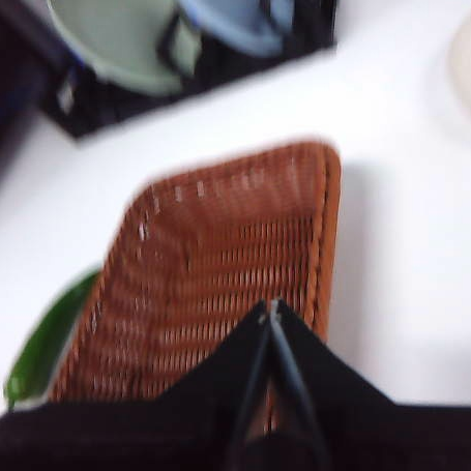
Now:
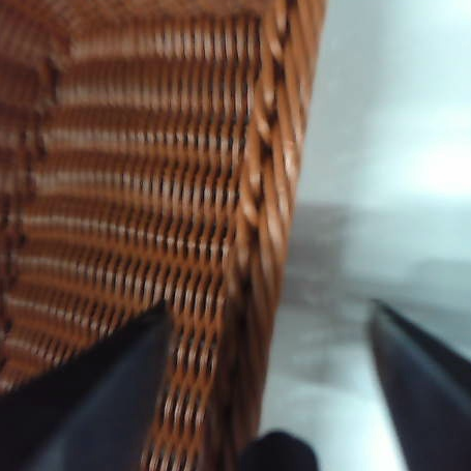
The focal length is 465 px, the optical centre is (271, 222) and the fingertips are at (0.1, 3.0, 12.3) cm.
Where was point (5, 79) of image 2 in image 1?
[161, 255]
